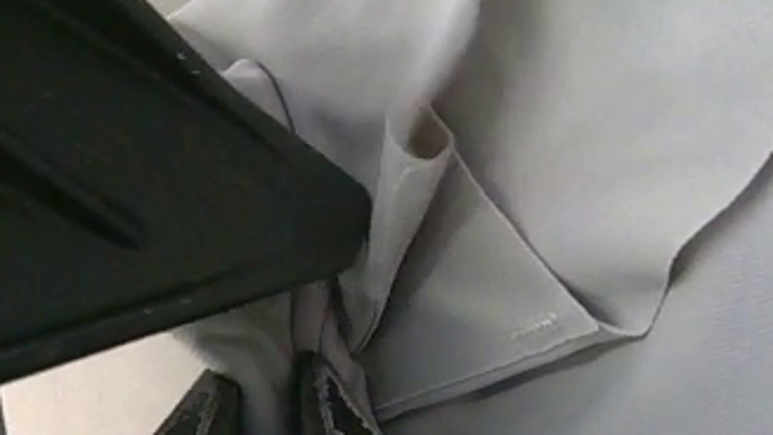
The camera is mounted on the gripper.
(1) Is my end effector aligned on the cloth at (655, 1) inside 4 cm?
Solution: No.
